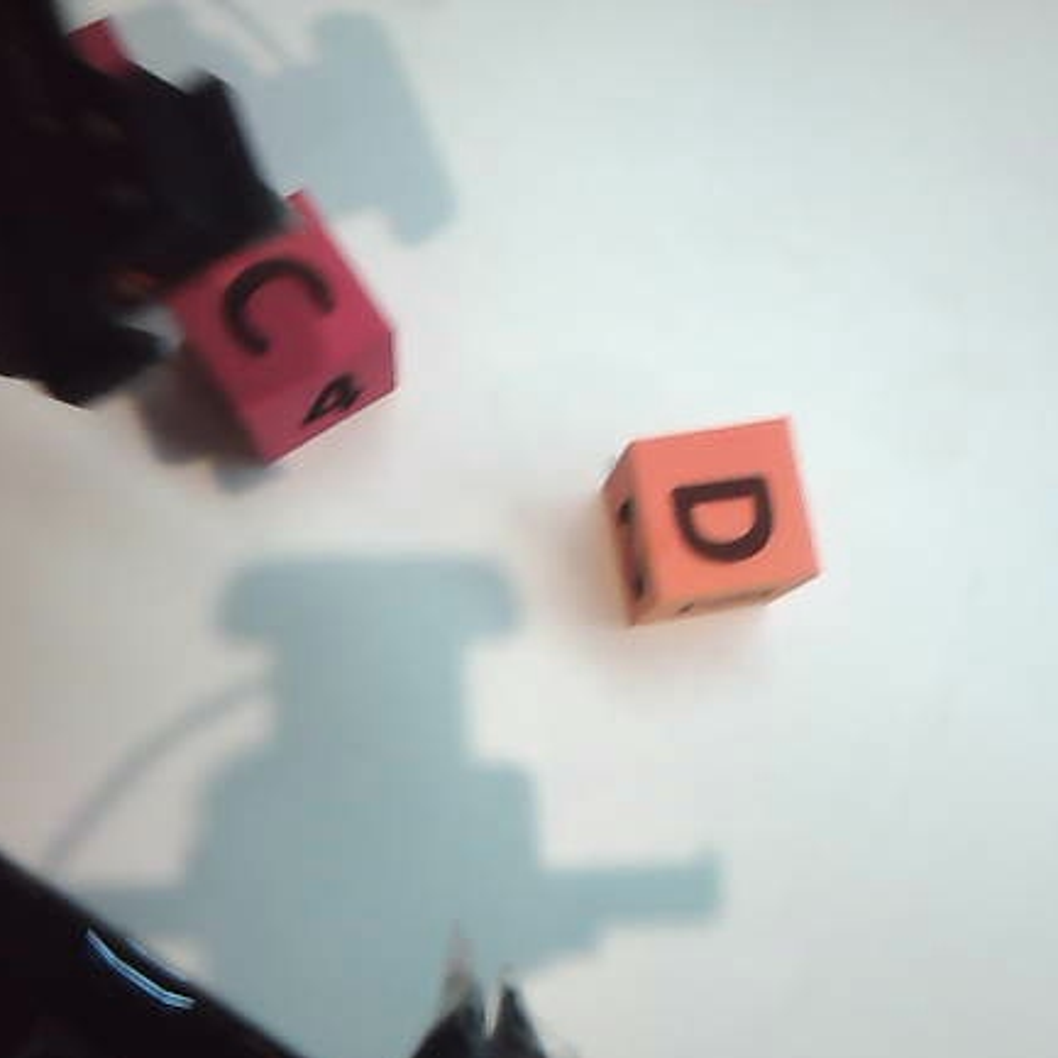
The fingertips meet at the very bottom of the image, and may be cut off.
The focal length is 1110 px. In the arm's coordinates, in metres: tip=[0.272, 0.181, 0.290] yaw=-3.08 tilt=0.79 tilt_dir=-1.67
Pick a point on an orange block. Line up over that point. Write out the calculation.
Orange block: at (704, 507)
Spot straight below the gripper: (439, 881)
Error right in the image ≈ 0.073 m
Error up in the image ≈ 0.113 m
Image right, in the arm's axes = (cos(yaw), sin(yaw)) = (cos(-3.08), sin(-3.08)) = (-0.998, -0.062)
Image up, in the arm's axes = (-sin(yaw), cos(yaw)) = (0.062, -0.998)
Move = error right · image right + error up · image up = 0.073 · (-0.998, -0.062) + 0.113 · (0.062, -0.998) = (-0.066, -0.117) m
New position = tip + move = (0.272, 0.181) + (-0.066, -0.117) = (0.206, 0.064) m
Length of the move = √((-0.066)² + (-0.117)²) = 0.134 m
Lined up before moving (within 0.02 m)? 0.134 ≥ 0.02, so no
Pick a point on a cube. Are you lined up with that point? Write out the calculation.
Cube: at (291, 340)
Spot straight below the gripper: (439, 881)
Error right in the image ≈ -0.051 m
Error up in the image ≈ 0.153 m
Image right, in the arm's axes = (cos(yaw), sin(yaw)) = (cos(-3.08), sin(-3.08)) = (-0.998, -0.062)
Image up, in the arm's axes = (-sin(yaw), cos(yaw)) = (0.062, -0.998)
Move = error right · image right + error up · image up = -0.051 · (-0.998, -0.062) + 0.153 · (0.062, -0.998) = (0.060, -0.150) m
New position = tip + move = (0.272, 0.181) + (0.060, -0.150) = (0.332, 0.031) m
Length of the move = √(0.060² + (-0.150)²) = 0.162 m
Lined up (within 0.02 m)? 0.162 ≥ 0.02, so no
